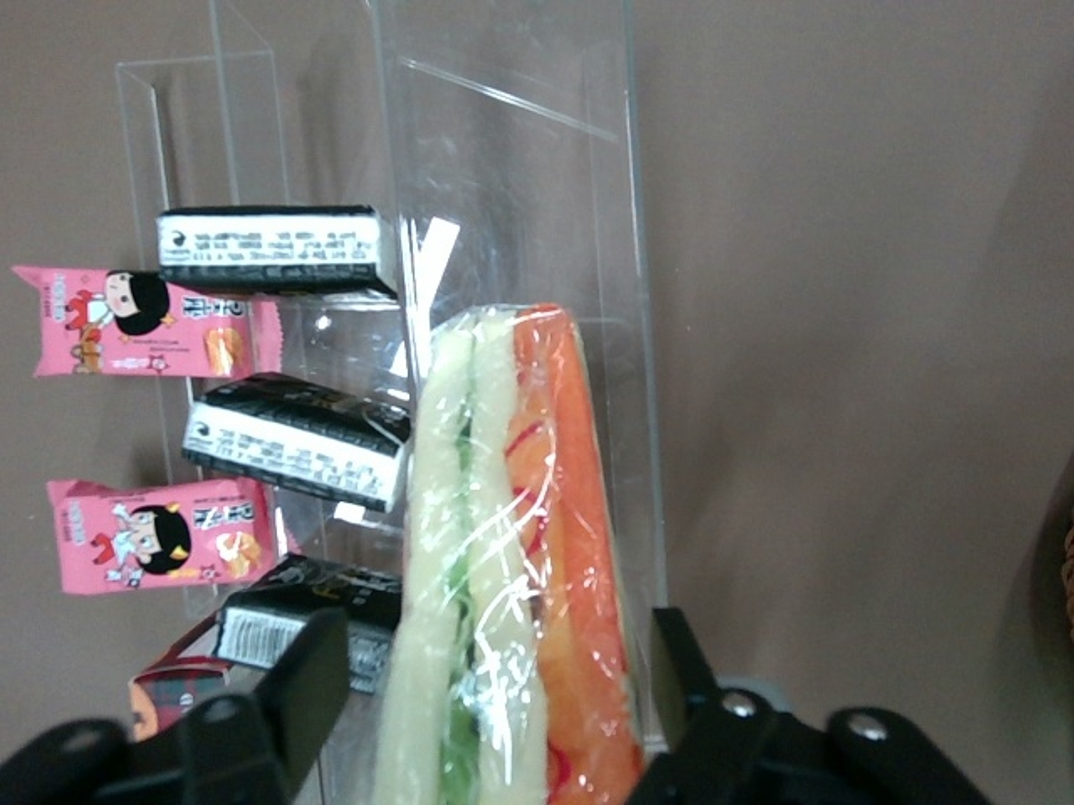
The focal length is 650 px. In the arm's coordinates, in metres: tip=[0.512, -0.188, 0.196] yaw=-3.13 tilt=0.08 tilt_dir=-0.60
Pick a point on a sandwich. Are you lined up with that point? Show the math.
Sandwich: pixel (505, 555)
Where the gripper would land: (503, 625)
Offset right in the image ~ 0.002 m
Offset up in the image ~ 0.020 m
Image right, in the arm's axes = (cos(yaw), sin(yaw)) = (cos(-3.13), sin(-3.13)) = (-1.000, -0.012)
Image up, in the arm's axes = (-sin(yaw), cos(yaw)) = (0.012, -1.000)
Move = offset right * image right + offset up * image up = 0.002 * (-1.000, -0.012) + 0.020 * (0.012, -1.000) = (-0.002, -0.020) m
Target = tip + move = (0.512, -0.188) + (-0.002, -0.020) = (0.510, -0.208) m
Distance to move = sqrt((-0.002)**2 + (-0.020)**2) = 0.02010 m
Lined up (within 0.02 m)? 0.02010 >= 0.02, so no
